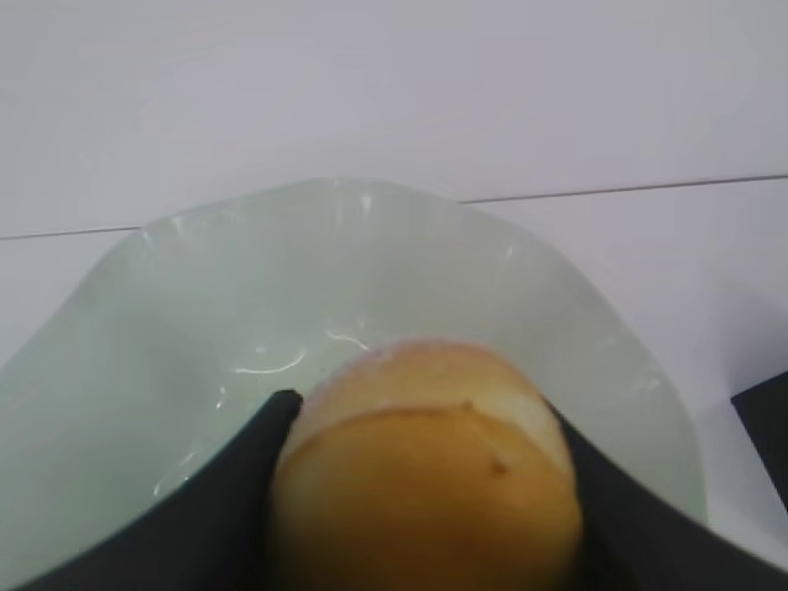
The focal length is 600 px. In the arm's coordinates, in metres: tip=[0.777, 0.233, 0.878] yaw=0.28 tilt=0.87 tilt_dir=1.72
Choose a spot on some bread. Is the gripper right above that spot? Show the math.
Bread: pixel (425, 477)
Going straight down, the gripper lands at: (353, 510)
Offset right in the image: about -0.005 m, after correcting for the viewing angle (in raw pixels, the point is right of the landing spot)
Offset up in the image: about -0.015 m, after correcting for the viewing angle (in raw pixels, the point is above the landing spot)
Image right, in the arm's axes = (cos(yaw), sin(yaw)) = (cos(0.28), sin(0.28)) = (0.961, 0.276)
Image up, in the arm's axes = (-sin(yaw), cos(yaw)) = (-0.276, 0.961)
Move = offset right * image right + offset up * image up = -0.005 * (0.961, 0.276) + (-0.015) * (-0.276, 0.961) = (-0.001, -0.016) m
Target = tip + move = (0.777, 0.233) + (-0.001, -0.016) = (0.776, 0.217) m
Length of the move = sqrt((-0.001)^2 + (-0.016)^2) = 0.016 m
Lined up (within 0.02 m)? 0.016 < 0.02, so yes
